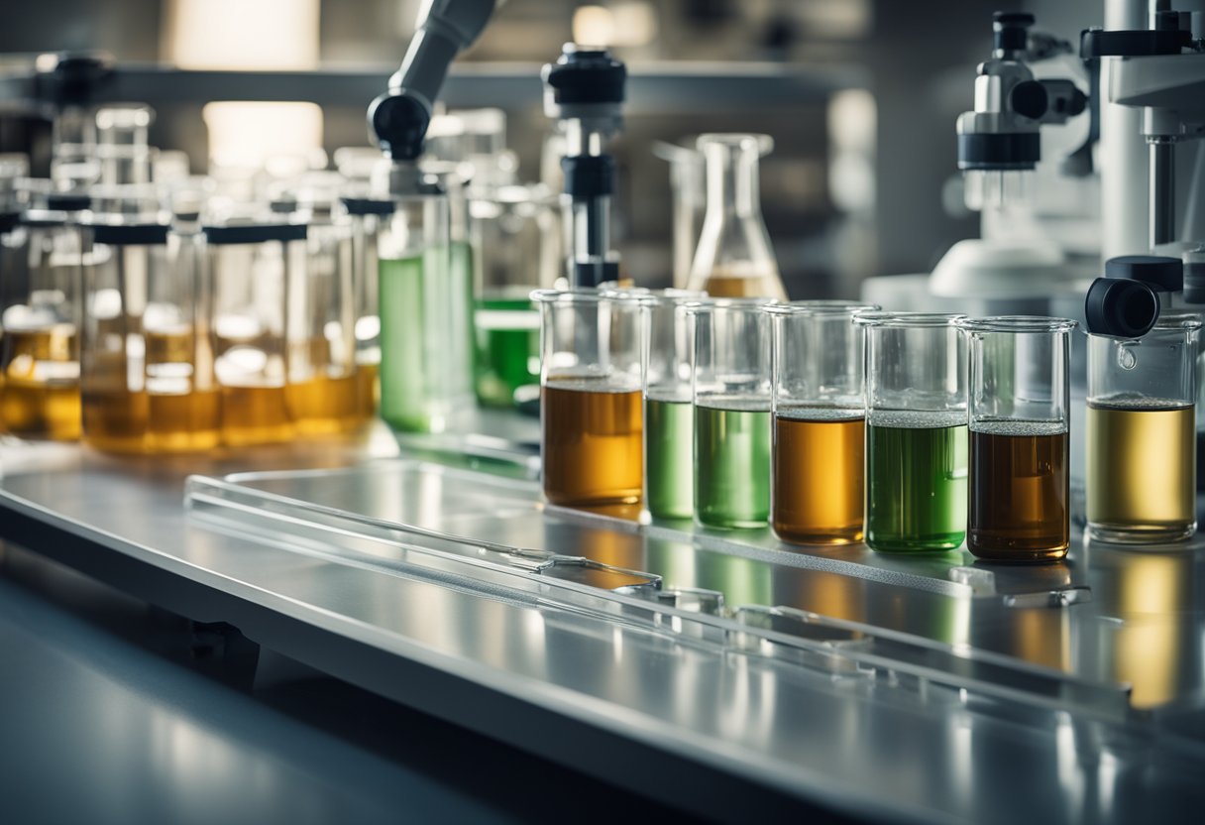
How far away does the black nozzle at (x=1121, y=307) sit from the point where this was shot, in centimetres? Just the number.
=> 104.0
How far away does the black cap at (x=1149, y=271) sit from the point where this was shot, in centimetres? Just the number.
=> 106.9
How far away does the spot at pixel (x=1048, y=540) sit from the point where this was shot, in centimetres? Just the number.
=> 104.2
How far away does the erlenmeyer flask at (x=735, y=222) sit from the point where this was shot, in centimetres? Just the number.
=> 152.9
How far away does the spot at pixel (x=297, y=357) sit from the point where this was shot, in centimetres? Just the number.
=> 148.7
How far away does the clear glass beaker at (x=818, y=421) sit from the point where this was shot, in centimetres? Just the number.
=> 107.9
